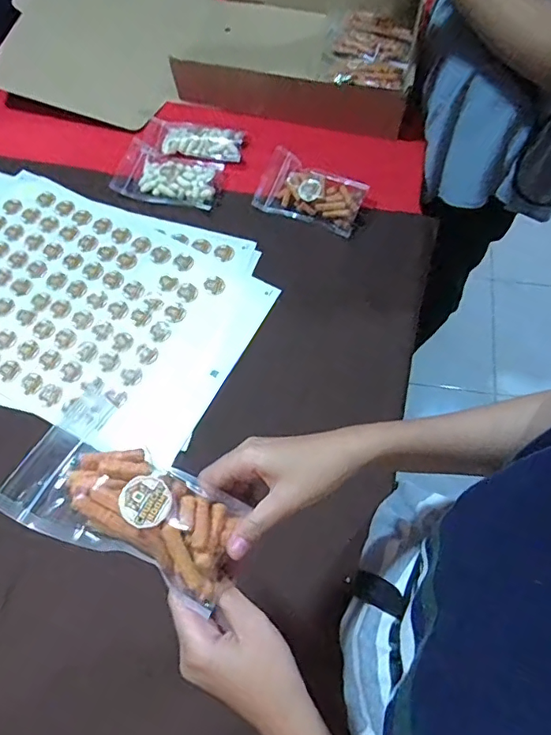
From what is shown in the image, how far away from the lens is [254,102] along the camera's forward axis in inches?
33.99

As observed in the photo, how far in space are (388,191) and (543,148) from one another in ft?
0.901

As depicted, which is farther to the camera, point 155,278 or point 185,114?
point 185,114

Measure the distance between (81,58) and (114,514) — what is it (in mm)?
1016

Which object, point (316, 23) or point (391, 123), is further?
point (316, 23)

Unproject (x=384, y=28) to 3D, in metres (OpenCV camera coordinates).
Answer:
(0.198, -0.612, 0.937)

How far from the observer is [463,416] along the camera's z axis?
1.351 feet

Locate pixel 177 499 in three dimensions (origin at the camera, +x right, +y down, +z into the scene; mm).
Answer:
(-68, 92, 360)

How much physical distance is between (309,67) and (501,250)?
3.210 ft

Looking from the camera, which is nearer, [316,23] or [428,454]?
[428,454]

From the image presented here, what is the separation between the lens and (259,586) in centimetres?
58.5

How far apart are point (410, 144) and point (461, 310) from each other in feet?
2.853

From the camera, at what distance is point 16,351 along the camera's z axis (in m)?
0.716

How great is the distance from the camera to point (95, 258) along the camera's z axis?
0.778 metres

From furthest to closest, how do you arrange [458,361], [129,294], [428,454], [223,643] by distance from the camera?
[458,361] > [129,294] > [428,454] > [223,643]

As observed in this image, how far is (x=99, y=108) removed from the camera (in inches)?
41.92

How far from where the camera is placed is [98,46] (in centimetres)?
101.8

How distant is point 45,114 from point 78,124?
0.056 meters

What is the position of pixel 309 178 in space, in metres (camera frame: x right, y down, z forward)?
(0.052, -0.289, 0.792)

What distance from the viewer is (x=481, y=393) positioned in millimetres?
1573

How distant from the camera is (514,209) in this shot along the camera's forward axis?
884 millimetres

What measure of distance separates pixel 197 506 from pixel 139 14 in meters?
1.026

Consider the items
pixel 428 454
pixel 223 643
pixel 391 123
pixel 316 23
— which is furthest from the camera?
pixel 316 23
